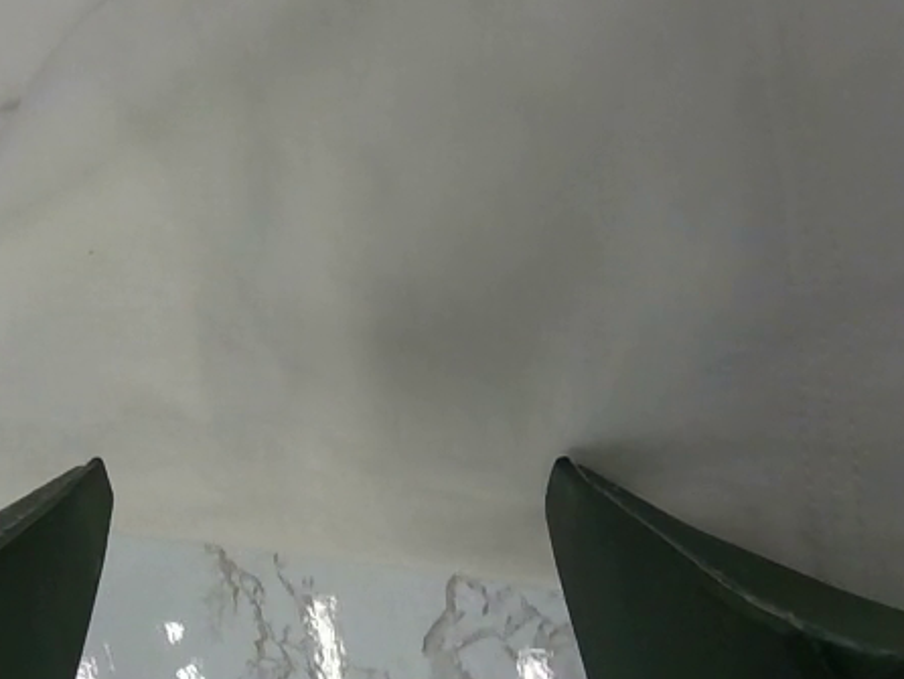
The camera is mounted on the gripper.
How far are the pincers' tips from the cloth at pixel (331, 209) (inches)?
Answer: about 2.2 in
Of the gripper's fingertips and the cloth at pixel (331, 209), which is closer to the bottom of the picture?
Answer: the gripper's fingertips
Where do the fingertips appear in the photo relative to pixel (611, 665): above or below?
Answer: above
